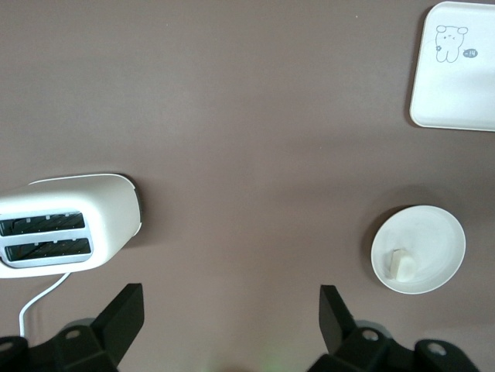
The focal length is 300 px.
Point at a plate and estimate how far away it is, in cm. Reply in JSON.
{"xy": [427, 232], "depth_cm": 63.7}
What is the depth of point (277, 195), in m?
0.613
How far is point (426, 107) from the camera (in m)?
0.577
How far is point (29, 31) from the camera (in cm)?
53.0
